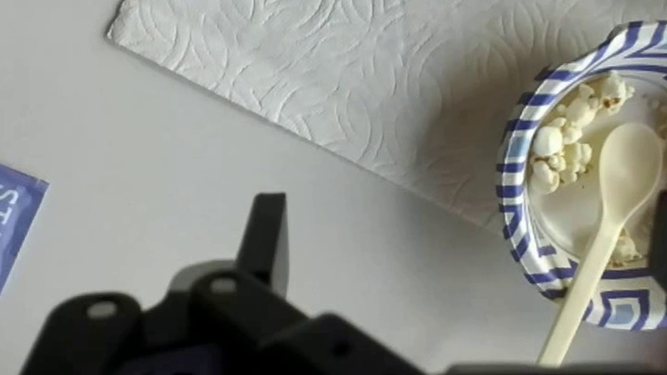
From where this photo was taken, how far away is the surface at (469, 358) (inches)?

approx. 14.7in

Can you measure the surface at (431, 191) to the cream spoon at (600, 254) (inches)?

approx. 3.4in

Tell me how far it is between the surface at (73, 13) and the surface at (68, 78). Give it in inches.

approx. 1.2in

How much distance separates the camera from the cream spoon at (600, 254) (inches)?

approx. 12.9in

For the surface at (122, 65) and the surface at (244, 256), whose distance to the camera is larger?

the surface at (122, 65)

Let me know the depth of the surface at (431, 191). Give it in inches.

approx. 13.8in

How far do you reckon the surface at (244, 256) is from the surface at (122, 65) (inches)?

approx. 8.7in

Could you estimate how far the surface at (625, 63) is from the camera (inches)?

approx. 12.9in

